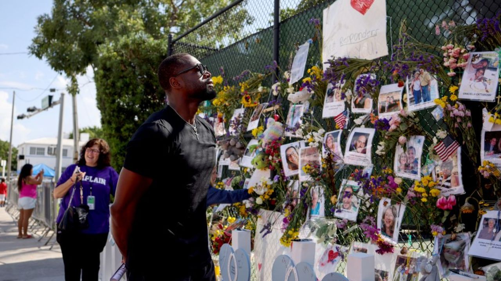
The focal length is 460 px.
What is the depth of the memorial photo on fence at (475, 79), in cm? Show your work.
Edges: (478, 51), (478, 101)
True span: about 26.3 cm
Span in pixels = 101 - 51 = 50 px
Distance from the camera = focal length * true span / span in pixels = 460 * 26.3 / 50 = 242.0 cm
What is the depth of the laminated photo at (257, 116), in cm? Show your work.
Edges: (262, 103), (249, 130)
True span: about 29.9 cm
Span in pixels = sqrt((262 - 249)^2 + (130 - 103)^2) = 30 px
Distance from the camera = focal length * true span / span in pixels = 460 * 29.9 / 30 = 458.5 cm
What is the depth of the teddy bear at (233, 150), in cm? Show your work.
Edges: (218, 145), (245, 145)
True span: about 27.8 cm
Span in pixels = 245 - 218 = 27 px
Distance from the camera = focal length * true span / span in pixels = 460 * 27.8 / 27 = 473.6 cm
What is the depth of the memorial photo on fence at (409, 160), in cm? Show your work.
Edges: (414, 135), (409, 178)
True span: about 26.5 cm
Span in pixels = sqrt((414 - 409)^2 + (178 - 135)^2) = 43 px
Distance from the camera = focal length * true span / span in pixels = 460 * 26.5 / 43 = 283.5 cm
